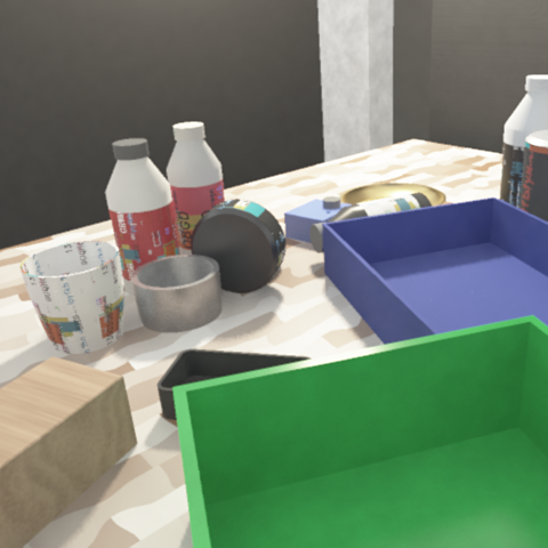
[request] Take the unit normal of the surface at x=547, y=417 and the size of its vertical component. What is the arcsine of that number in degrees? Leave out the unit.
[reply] 0
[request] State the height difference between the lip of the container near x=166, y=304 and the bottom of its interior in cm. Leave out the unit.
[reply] 3.9
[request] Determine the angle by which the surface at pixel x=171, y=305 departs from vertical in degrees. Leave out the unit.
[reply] 1
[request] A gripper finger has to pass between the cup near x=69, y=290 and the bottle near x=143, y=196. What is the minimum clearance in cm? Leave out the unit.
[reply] 3.9
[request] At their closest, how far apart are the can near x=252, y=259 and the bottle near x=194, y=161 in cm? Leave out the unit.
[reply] 4.0
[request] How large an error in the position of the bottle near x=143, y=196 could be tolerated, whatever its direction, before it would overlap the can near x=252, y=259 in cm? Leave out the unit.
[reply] 2.1
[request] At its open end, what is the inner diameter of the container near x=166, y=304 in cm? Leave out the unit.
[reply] 6.5
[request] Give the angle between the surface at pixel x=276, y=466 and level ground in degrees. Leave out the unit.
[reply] 90
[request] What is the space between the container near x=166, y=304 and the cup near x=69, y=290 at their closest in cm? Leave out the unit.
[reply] 0.8
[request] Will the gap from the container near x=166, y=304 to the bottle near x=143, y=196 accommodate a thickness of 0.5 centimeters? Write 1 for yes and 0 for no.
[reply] 1
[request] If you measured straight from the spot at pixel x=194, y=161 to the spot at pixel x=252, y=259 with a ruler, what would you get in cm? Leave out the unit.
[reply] 13.1
